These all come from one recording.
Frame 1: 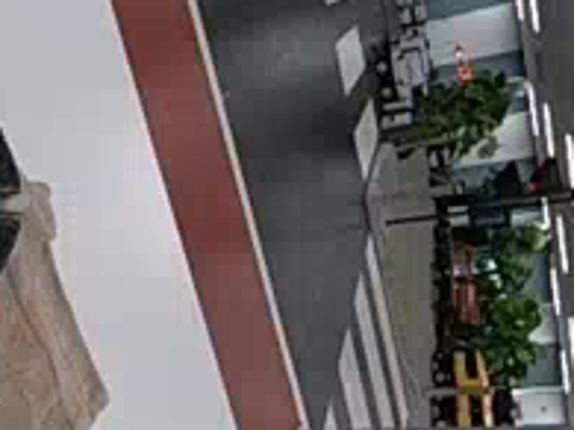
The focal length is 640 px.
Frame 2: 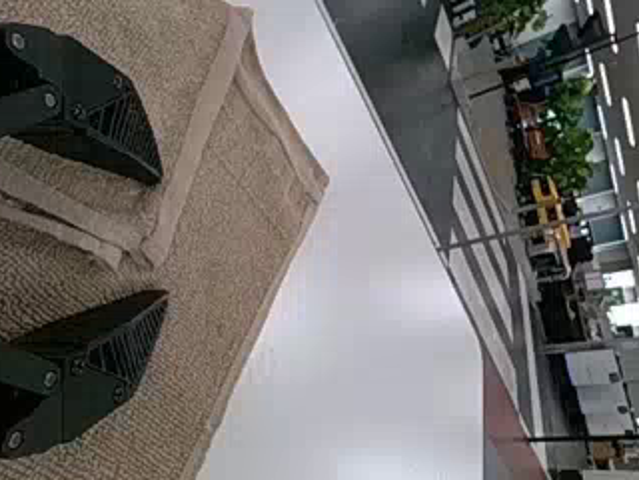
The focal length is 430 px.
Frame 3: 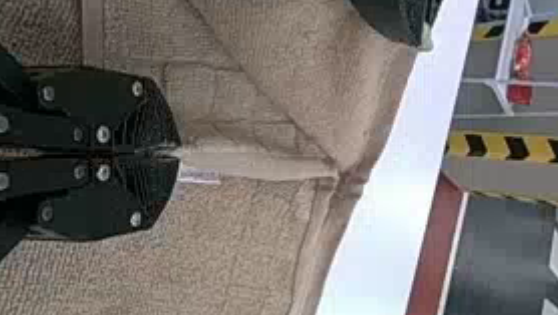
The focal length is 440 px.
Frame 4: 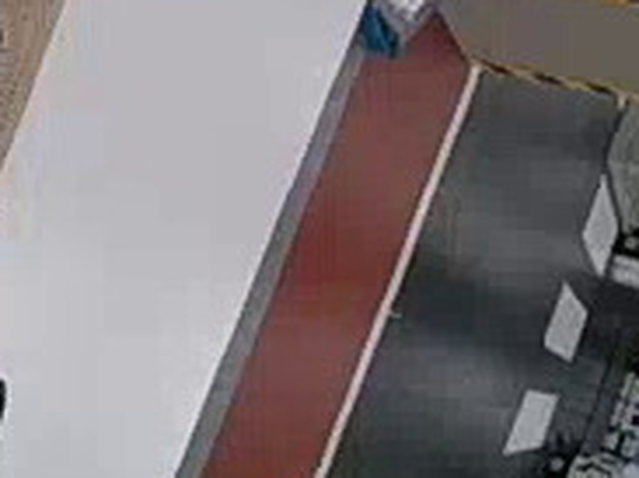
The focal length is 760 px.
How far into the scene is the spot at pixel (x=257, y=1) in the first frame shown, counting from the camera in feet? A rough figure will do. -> 13 ft
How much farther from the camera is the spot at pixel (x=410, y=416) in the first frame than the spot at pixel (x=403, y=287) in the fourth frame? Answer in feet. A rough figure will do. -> 13 ft
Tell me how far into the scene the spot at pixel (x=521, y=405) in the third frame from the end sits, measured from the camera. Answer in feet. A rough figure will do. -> 15 ft
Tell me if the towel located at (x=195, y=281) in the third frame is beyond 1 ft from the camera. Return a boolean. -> False
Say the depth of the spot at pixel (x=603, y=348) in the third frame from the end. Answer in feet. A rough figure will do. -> 22 ft
